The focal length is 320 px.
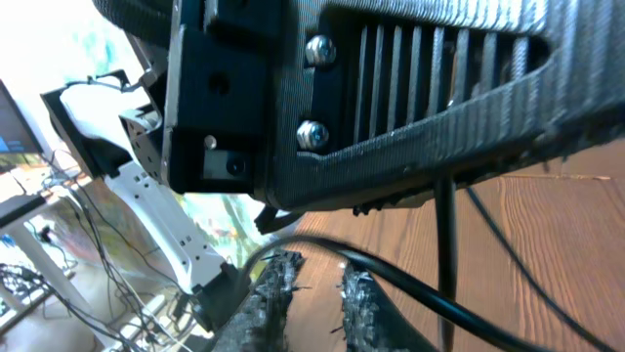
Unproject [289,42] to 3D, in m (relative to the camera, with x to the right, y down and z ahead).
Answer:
(-0.005, -0.035, 0.084)

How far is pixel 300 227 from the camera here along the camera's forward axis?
79.6 cm

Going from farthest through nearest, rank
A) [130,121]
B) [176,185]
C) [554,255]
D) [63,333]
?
[63,333]
[554,255]
[130,121]
[176,185]

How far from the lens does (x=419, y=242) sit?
0.66 meters

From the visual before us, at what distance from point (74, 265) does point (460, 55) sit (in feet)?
10.06

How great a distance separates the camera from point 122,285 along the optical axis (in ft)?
6.67

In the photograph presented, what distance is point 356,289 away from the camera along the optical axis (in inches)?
3.10

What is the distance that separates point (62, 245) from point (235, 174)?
302.6 cm

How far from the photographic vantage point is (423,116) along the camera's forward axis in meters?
0.07

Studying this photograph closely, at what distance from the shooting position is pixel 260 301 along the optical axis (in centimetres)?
7.4

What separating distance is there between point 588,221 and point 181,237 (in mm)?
740

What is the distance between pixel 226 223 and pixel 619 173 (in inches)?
51.02

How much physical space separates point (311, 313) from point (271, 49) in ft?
1.85

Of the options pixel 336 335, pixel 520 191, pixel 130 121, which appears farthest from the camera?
pixel 520 191

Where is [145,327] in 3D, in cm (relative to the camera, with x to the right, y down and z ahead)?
(-90.0, 83.9, 172.8)

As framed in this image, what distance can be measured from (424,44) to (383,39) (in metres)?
0.01

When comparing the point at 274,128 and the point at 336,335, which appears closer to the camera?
the point at 274,128

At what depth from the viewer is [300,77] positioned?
8.2 centimetres

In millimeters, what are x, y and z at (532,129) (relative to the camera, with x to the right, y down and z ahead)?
(35, -7, 49)

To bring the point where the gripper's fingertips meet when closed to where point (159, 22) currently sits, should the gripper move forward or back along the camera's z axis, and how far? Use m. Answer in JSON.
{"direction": "forward", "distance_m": 0.047}

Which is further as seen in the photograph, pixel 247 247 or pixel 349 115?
pixel 247 247

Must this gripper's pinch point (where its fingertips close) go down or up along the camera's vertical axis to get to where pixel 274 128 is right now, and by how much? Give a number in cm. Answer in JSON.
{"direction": "up", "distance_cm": 4.7}

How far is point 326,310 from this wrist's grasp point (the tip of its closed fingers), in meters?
0.52

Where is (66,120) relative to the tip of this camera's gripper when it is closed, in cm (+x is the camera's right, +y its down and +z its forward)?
(-27.2, -9.5, 25.7)

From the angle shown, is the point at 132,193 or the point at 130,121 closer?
the point at 130,121

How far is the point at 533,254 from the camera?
571mm

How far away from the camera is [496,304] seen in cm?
50.7
